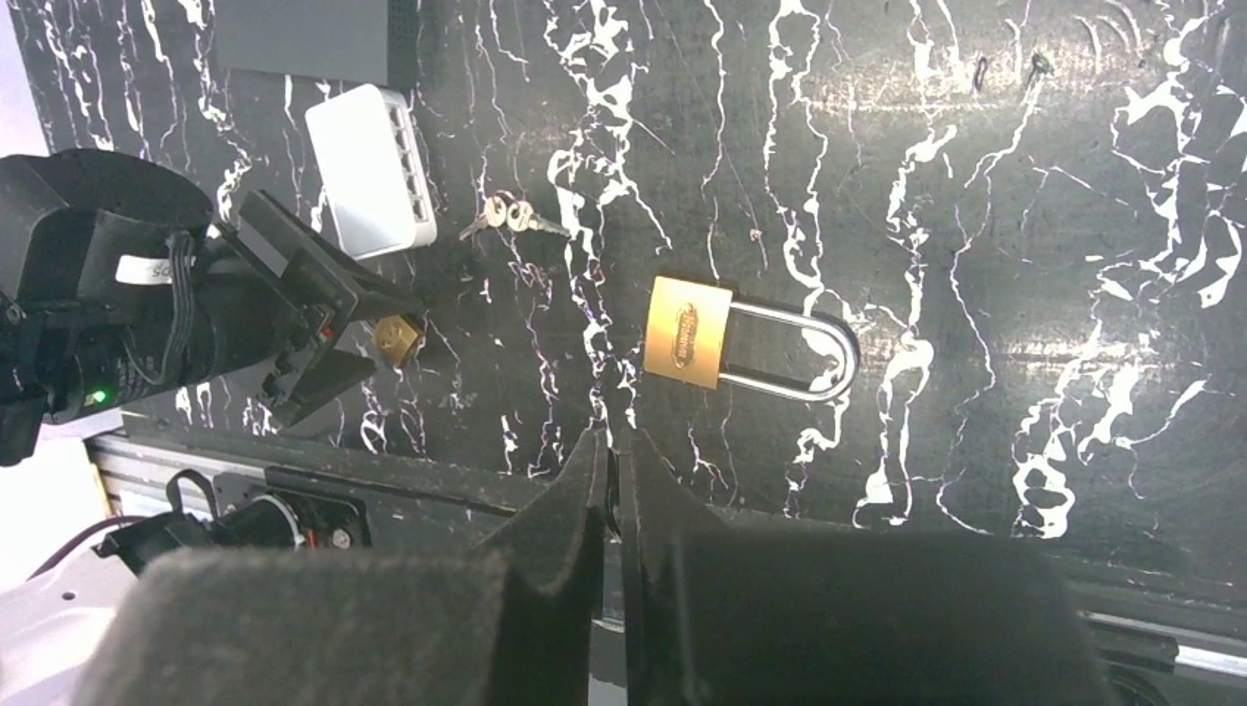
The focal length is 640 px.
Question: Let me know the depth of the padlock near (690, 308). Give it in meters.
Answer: The camera sees the padlock near (690, 308) at a depth of 0.349m.

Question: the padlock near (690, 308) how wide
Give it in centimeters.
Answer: The padlock near (690, 308) is approximately 4.6cm in width.

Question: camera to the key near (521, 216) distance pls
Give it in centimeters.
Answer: Along the camera's viewing axis, the key near (521, 216) is 39.4cm out.

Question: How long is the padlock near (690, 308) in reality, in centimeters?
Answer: The real-world length of the padlock near (690, 308) comes to approximately 11.5cm.

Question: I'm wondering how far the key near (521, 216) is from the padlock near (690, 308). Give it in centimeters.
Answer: The direct distance between the padlock near (690, 308) and the key near (521, 216) works out to 12.5cm.

